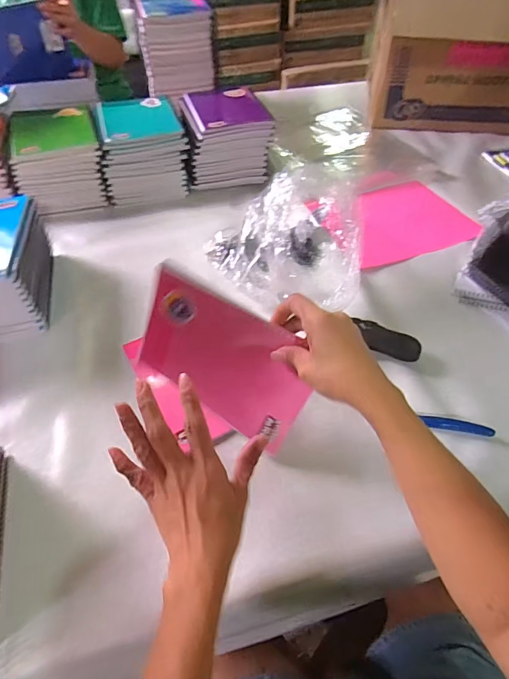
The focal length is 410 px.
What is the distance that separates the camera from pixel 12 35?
912 mm

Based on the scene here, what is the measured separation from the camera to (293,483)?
1.442 feet

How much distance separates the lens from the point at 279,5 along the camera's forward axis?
59.21 inches

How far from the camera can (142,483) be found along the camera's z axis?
1.127 feet

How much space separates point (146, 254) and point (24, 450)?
0.380 meters

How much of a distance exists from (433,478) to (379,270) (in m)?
0.426

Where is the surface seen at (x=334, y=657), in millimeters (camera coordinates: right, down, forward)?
(130, 514, 660)

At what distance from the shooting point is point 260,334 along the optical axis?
0.412m

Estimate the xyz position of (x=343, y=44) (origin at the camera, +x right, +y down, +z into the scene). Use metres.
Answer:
(0.343, -1.136, 1.570)

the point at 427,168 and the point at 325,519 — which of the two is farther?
the point at 427,168

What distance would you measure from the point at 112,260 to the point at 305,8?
145.5 cm

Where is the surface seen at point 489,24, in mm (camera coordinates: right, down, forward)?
(468, -629, 814)

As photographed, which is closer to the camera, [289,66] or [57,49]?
[57,49]

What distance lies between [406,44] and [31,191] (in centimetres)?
83.4

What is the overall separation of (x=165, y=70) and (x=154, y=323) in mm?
743

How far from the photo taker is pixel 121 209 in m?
0.836

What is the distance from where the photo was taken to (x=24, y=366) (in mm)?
564

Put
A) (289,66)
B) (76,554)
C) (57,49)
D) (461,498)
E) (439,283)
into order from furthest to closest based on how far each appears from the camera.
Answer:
1. (289,66)
2. (57,49)
3. (439,283)
4. (76,554)
5. (461,498)

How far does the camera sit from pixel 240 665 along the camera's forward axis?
48.5 centimetres

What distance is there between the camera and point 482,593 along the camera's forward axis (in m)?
0.301

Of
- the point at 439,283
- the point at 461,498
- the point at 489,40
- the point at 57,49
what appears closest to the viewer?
the point at 461,498

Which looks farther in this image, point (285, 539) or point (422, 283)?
point (422, 283)

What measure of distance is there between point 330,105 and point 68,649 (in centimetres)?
132.7
